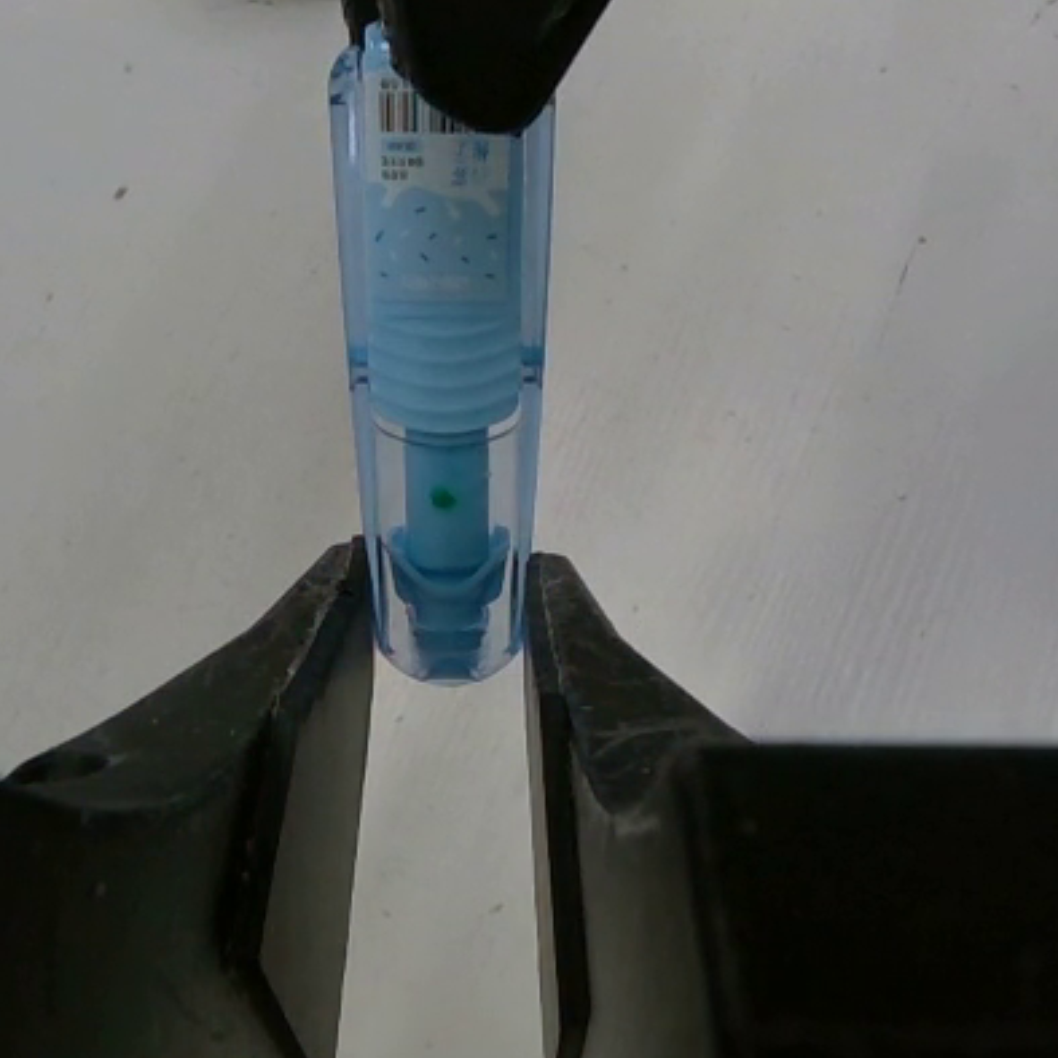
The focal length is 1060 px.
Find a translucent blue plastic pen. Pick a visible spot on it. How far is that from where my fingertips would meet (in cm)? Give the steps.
Where the fingertips would meet: at (452, 577), depth ~ 14.9 cm
Translucent blue plastic pen: at (441, 205), depth ~ 12.4 cm
Ahead = object depth - fingertip depth = 12.4 - 14.9 = -2.5 cm
Right of the fingertips ~ 0.0 cm
Down from the fingertips ~ -4.6 cm
Total distance = sqrt(ahead**2 + right**2 + down**2) = sqrt((-2.5)**2 + 0.0**2 + (-4.6)**2) = 5.2 cm
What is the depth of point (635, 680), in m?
0.097
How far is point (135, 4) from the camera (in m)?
0.511
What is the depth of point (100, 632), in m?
0.379
